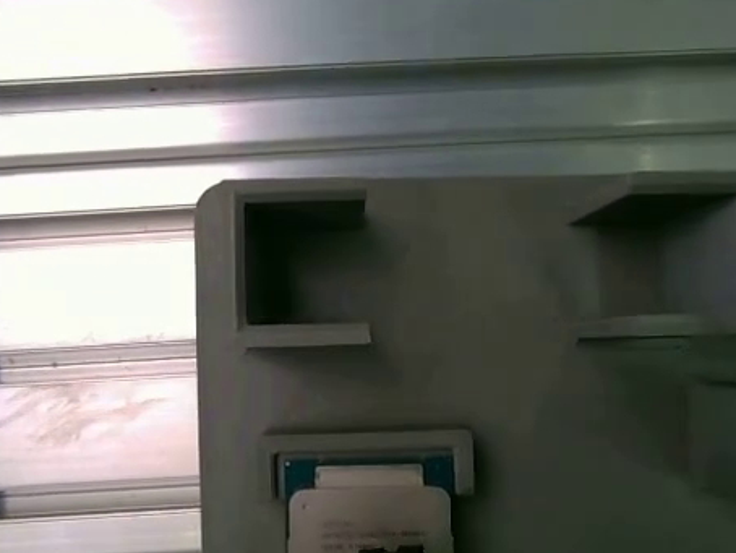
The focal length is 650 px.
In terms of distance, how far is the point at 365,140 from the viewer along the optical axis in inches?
7.70

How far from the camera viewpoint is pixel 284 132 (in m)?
0.195

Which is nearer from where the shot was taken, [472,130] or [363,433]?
[363,433]

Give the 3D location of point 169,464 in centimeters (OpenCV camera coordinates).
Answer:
(-5.8, 5.5, 18.3)

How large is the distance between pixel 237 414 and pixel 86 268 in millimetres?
62

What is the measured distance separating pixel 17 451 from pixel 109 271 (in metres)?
0.060

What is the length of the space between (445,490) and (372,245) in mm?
71

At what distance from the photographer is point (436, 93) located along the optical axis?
0.650 feet

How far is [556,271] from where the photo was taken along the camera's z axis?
18.7 cm

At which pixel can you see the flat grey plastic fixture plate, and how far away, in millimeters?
(530, 398), 184 millimeters

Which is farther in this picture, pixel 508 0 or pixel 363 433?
pixel 508 0

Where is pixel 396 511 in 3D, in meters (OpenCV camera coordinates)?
(0.007, 0.061, 0.164)

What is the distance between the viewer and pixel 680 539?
0.598 feet

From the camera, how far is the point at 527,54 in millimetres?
200

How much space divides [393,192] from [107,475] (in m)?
0.118

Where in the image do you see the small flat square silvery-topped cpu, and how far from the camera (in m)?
(368, 516), 0.163 m

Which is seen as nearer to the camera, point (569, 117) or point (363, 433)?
point (363, 433)

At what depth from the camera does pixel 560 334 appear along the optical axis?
0.186m

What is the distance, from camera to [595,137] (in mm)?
199
